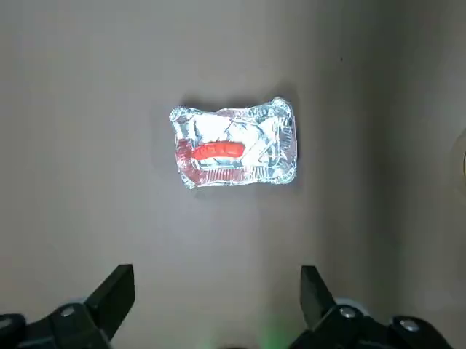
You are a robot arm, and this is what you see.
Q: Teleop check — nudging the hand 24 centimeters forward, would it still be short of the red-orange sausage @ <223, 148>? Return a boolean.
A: true
